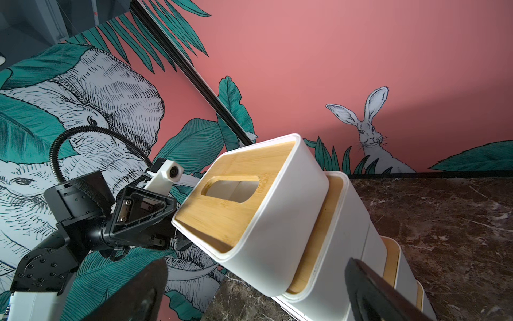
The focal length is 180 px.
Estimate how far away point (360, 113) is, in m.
0.527
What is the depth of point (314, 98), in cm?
57.6
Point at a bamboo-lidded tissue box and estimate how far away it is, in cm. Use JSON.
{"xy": [223, 209], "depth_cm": 18.3}
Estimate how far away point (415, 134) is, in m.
0.484
